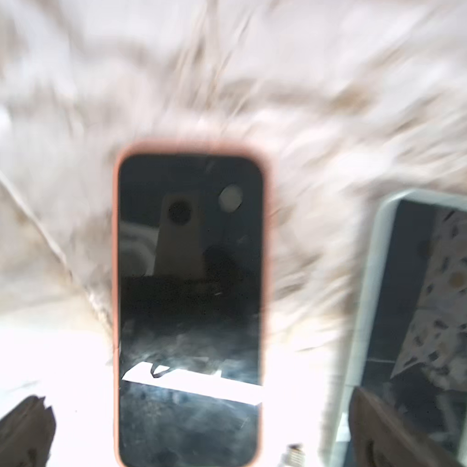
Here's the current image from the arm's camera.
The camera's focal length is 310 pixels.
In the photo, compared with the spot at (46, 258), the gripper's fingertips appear lower.
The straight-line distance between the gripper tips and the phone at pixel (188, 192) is 8 centimetres.
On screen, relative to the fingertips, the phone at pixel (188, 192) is higher.
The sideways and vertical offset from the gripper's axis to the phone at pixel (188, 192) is 1 centimetre to the left and 4 centimetres up.
